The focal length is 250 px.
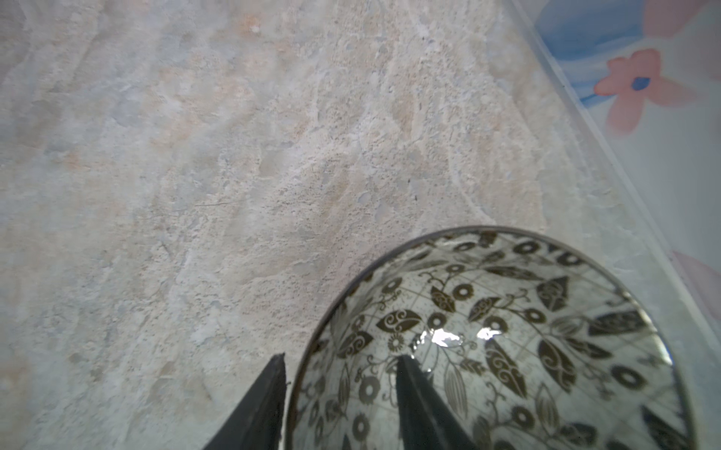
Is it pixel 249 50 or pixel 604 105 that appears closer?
pixel 249 50

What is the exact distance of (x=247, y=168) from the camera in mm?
135

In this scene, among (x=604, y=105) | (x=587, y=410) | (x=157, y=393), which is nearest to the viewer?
(x=587, y=410)

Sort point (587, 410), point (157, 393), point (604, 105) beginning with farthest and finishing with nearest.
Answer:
point (604, 105)
point (157, 393)
point (587, 410)

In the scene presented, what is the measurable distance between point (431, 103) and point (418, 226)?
64mm

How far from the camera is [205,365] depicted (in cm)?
12.6

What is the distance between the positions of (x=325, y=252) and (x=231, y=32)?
126 millimetres

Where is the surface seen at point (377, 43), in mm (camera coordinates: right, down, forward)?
(20, -96, 141)

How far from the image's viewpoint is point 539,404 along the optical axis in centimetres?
10.5

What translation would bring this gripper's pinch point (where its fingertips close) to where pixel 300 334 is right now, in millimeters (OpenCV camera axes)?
(-19, 1, 34)

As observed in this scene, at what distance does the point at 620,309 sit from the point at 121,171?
21.6cm

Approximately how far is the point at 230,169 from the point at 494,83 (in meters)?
0.152

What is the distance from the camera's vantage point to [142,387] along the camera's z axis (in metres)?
0.125

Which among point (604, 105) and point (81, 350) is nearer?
point (81, 350)

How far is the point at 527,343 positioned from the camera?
0.108 m

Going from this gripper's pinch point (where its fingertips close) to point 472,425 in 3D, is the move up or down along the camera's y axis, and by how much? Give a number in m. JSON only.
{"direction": "down", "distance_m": 0.034}

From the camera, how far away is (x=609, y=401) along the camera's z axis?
0.286ft

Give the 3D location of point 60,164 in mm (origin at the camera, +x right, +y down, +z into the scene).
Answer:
(-149, -30, 133)

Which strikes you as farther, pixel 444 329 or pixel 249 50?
pixel 249 50

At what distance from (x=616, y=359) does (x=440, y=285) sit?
0.057m

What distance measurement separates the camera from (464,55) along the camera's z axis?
14.1cm

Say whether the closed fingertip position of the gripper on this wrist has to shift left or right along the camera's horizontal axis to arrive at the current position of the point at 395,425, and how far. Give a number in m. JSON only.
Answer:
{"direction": "right", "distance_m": 0.026}

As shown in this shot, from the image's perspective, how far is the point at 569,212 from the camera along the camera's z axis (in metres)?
0.135

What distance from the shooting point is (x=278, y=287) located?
0.426 feet

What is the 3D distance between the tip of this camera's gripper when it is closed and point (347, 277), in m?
0.044

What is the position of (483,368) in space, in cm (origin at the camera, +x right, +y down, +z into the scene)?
(6.6, 6.2, 11.6)

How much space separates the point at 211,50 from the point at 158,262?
11.2cm
